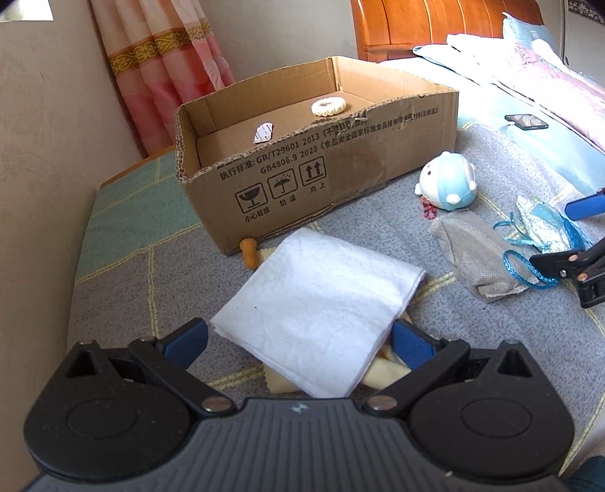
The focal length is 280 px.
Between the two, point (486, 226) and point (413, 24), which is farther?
point (413, 24)

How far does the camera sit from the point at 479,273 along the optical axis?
5.95 inches

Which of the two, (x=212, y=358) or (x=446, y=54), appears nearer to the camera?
(x=212, y=358)

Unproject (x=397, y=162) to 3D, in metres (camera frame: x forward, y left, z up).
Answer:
(0.226, -0.085, 0.080)

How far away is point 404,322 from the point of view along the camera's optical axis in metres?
0.126

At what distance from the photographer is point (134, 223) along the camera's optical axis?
280 mm

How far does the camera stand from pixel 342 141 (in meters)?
0.189

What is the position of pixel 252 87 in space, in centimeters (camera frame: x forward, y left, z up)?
(34.9, 6.7, 23.7)

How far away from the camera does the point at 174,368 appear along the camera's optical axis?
74mm

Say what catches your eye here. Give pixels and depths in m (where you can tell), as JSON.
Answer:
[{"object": "yellow cloth", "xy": [385, 372], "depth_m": 0.122}, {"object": "pink curtain", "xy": [166, 64], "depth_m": 0.565}, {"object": "folded white cloth", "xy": [321, 302], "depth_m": 0.154}, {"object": "open cardboard box", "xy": [340, 159], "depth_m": 0.200}, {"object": "cream knitted ring", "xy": [328, 106]}]

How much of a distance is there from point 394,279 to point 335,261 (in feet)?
0.130

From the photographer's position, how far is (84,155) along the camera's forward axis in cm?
35.6

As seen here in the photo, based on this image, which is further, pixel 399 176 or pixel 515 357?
pixel 399 176

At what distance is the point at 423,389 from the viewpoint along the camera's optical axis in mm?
63

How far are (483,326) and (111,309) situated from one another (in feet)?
0.951

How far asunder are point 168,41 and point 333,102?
22.23 inches

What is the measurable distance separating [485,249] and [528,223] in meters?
0.067

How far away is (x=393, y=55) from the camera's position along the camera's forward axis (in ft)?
3.093
